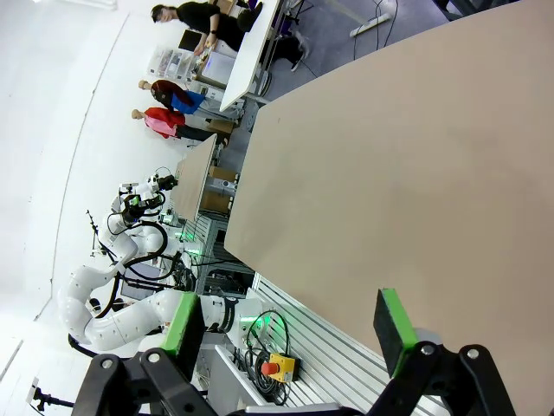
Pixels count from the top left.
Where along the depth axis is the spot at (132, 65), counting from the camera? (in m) 3.995m
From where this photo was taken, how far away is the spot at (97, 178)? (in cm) 399.5cm
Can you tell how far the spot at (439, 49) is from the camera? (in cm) 46.3cm
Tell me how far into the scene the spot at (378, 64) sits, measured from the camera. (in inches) 24.2in
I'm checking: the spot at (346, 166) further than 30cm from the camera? yes
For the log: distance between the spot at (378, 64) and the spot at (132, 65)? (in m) 4.545m
